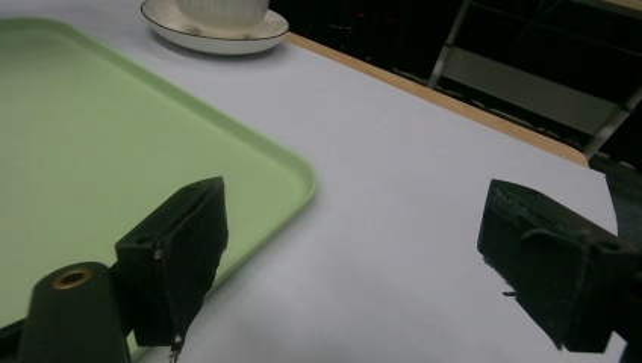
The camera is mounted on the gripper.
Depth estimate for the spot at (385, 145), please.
About 31.3 cm from the camera.

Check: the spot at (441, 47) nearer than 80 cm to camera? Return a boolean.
False

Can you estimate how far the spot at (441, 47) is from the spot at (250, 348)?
Straight line: 176.2 cm.

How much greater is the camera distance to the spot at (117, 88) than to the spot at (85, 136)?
The spot at (117, 88) is farther by 5.6 cm.

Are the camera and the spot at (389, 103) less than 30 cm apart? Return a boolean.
False

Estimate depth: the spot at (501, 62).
About 151.3 cm.

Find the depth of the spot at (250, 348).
The camera is 15.4 cm from the spot at (250, 348).

